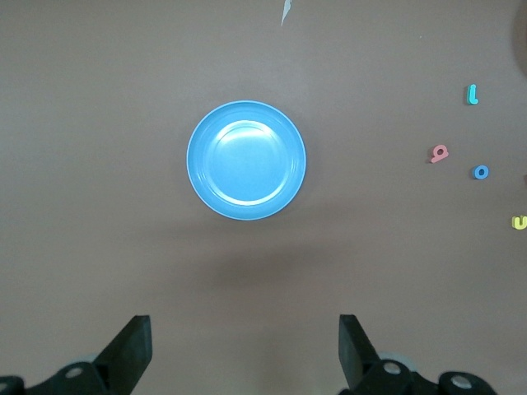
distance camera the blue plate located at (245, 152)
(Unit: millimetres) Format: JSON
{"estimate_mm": 540}

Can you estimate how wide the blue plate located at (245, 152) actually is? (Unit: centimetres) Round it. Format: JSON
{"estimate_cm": 20}

